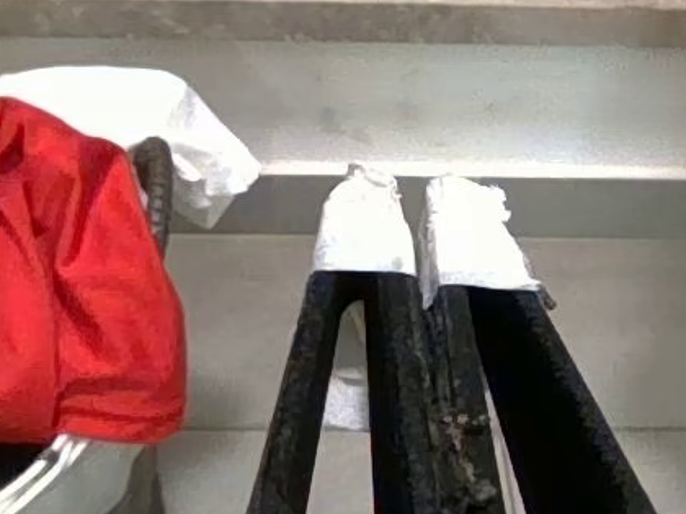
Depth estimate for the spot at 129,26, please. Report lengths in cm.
86.7 centimeters.
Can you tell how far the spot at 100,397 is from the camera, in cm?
47.5 centimeters.
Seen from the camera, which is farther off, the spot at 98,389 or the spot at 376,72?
The spot at 376,72.
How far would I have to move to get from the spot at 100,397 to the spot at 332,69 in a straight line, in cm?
51.9 centimeters.
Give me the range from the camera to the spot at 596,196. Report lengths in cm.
101.2 centimeters.
